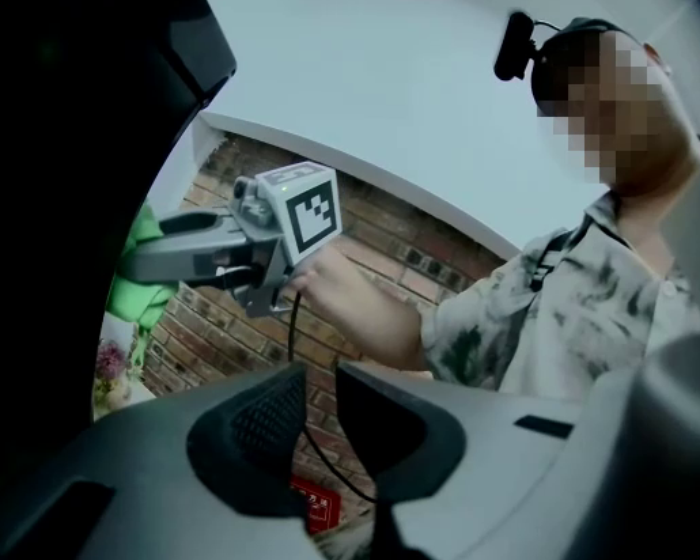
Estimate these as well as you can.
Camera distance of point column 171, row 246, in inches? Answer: 4.4 in
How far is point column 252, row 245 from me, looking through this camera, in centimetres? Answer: 14.7 cm
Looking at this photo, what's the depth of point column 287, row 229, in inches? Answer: 6.0 in
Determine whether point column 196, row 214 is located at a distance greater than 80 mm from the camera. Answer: Yes
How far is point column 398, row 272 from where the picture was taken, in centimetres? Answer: 55.6 cm
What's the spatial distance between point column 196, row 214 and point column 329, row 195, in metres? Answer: 0.134 m
